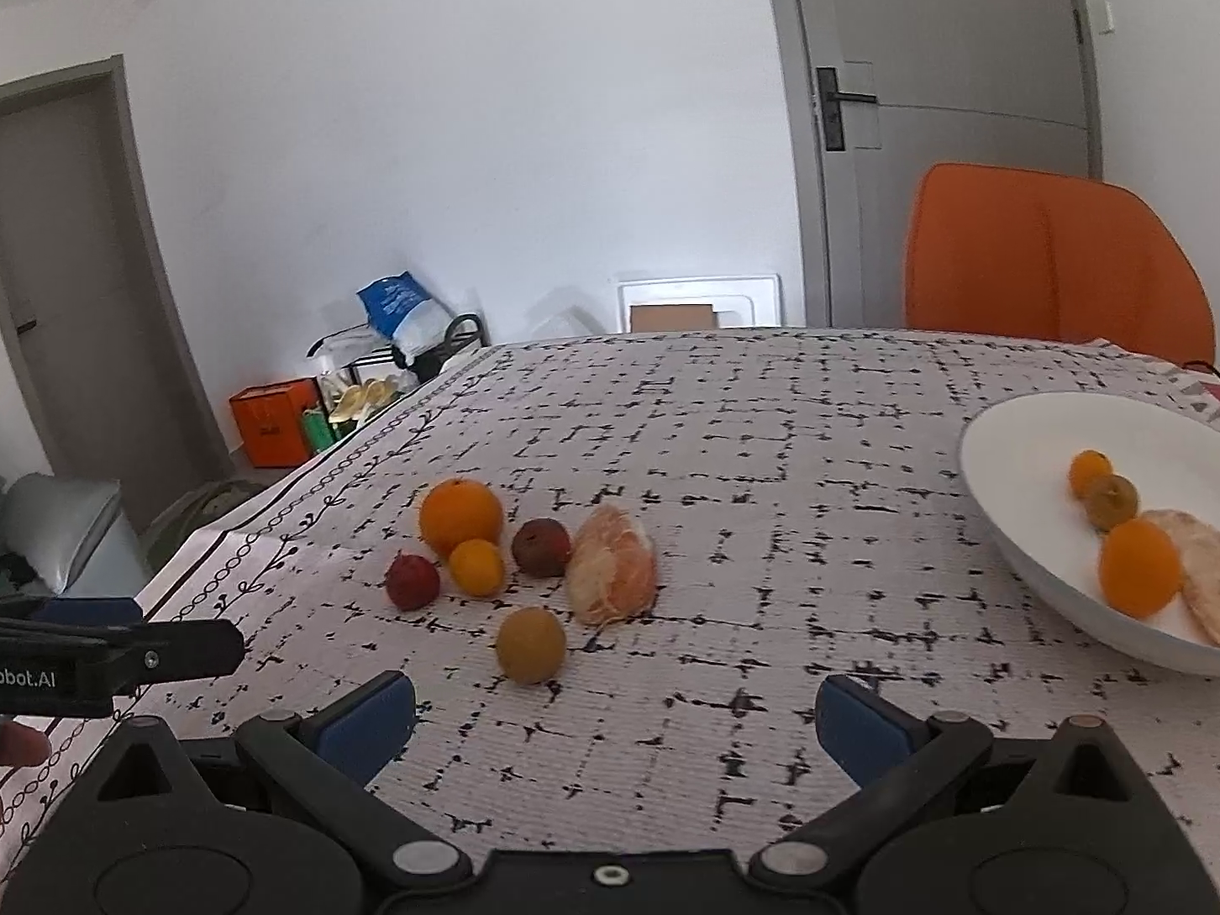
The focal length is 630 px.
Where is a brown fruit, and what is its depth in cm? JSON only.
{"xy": [540, 547], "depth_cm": 27.0}
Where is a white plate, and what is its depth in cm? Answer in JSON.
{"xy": [1016, 453], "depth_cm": 25.8}
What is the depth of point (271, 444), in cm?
232.8
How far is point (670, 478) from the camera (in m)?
0.322
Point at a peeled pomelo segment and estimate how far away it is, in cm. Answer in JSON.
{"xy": [610, 574], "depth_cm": 24.4}
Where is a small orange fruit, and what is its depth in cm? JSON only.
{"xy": [460, 509], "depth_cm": 28.5}
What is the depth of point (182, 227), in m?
2.016
